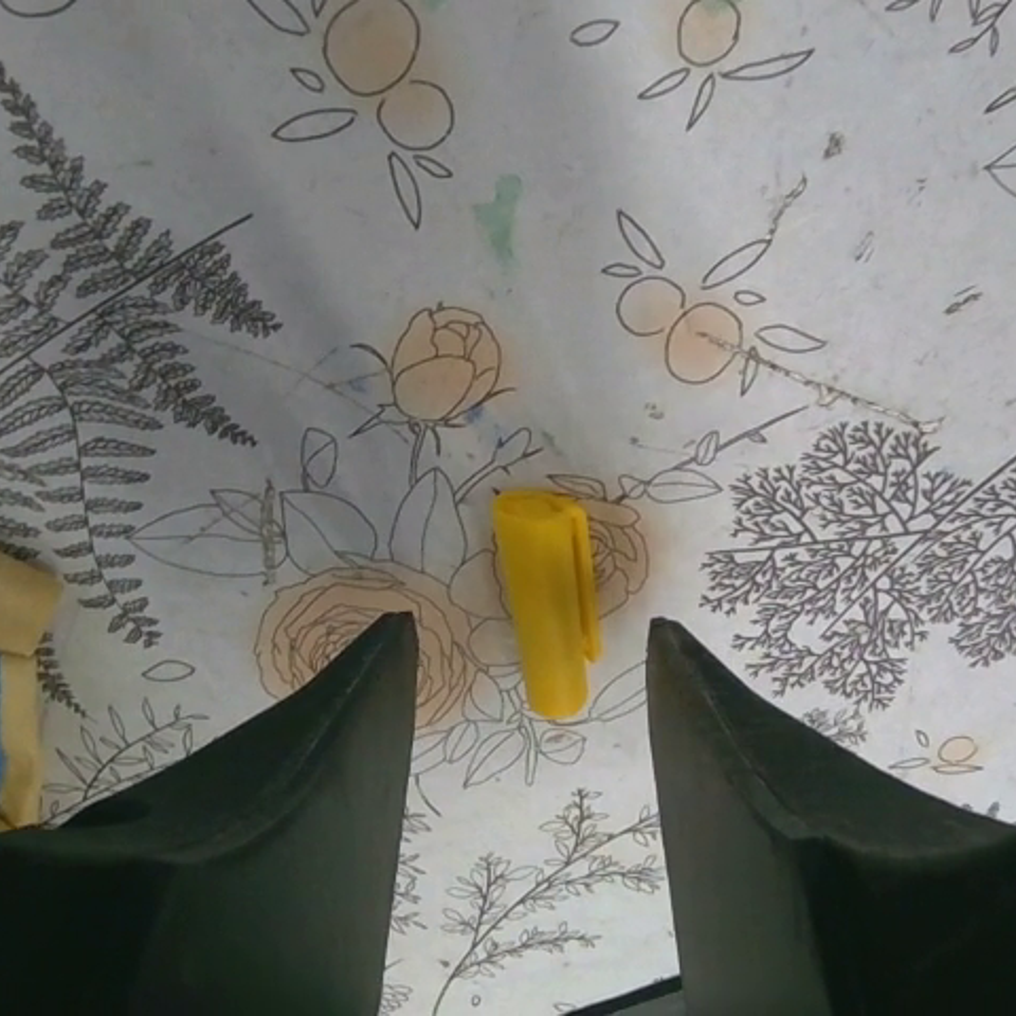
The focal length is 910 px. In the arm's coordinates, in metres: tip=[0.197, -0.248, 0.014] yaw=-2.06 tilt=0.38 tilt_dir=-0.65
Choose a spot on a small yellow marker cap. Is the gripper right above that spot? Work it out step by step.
Small yellow marker cap: pixel (540, 519)
Going straight down, the gripper lands at: (534, 620)
Gap right in the image: about 0.001 m
Gap up in the image: about 0.019 m
Image right, in the arm's axes = (cos(yaw), sin(yaw)) = (cos(-2.06), sin(-2.06)) = (-0.470, -0.883)
Image up, in the arm's axes = (-sin(yaw), cos(yaw)) = (0.883, -0.470)
Move = gap right * image right + gap up * image up = 0.001 * (-0.470, -0.883) + 0.019 * (0.883, -0.470) = (0.016, -0.010) m
New position = tip + move = (0.197, -0.248) + (0.016, -0.010) = (0.213, -0.258) m
Length of the move = sqrt(0.016^2 + (-0.010)^2) = 0.019 m
Lined up (within 0.02 m)? 0.019 < 0.02, so yes
